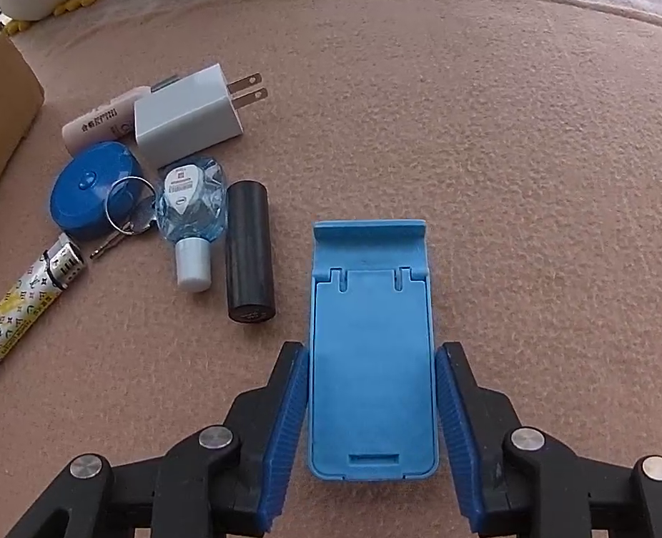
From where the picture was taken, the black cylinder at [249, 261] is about 14.9 cm away.
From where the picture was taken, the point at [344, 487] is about 12.6 cm away.
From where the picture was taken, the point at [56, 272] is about 16.7 cm away.
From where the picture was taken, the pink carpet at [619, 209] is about 15.2 cm away.
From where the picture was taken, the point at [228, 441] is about 7.8 cm away.
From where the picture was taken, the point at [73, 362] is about 15.8 cm away.
